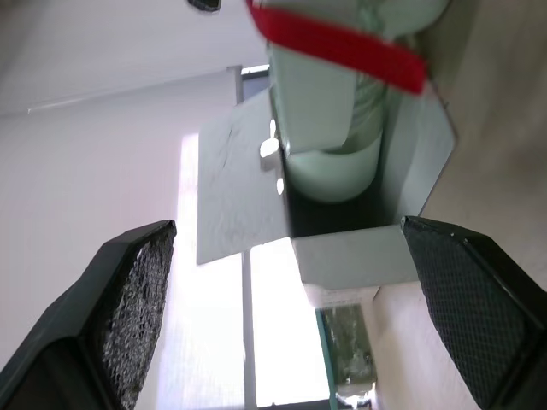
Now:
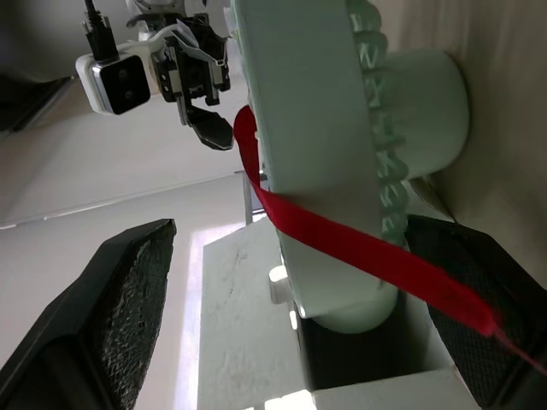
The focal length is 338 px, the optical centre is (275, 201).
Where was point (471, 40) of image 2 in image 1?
out of view
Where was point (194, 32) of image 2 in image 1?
out of view
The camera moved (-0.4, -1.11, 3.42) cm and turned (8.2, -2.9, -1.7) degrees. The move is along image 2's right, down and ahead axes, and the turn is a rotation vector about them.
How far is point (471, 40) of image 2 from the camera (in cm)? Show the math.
Match in image 1: out of view, so can't triangulate
Depth ≈ 11.3 cm
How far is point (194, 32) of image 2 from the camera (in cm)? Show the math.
Match in image 1: out of view, so can't triangulate
Depth ≈ 27.3 cm
